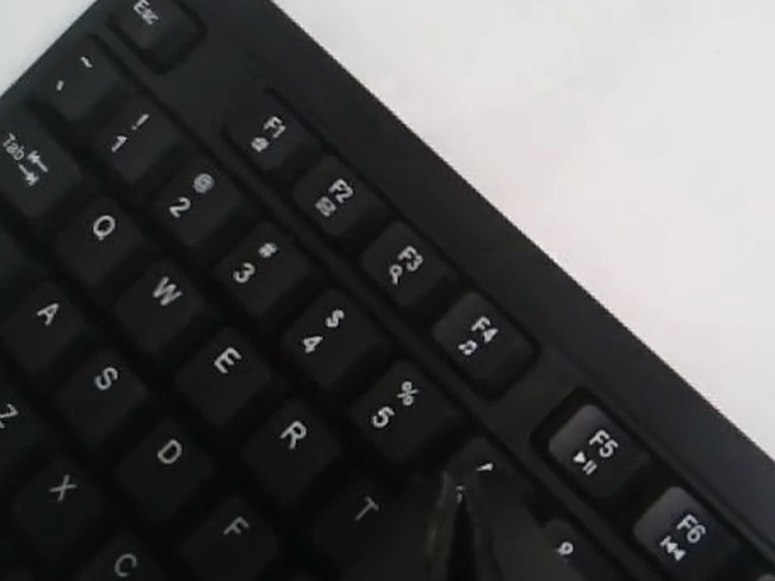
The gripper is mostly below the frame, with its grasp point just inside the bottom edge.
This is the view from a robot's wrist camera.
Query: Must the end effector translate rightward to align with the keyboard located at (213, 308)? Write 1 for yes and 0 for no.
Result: 0
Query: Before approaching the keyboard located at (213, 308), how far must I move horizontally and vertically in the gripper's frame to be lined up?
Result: left: 4.5 centimetres / up: 2.5 centimetres
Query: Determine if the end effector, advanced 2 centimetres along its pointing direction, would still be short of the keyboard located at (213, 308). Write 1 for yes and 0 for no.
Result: 1
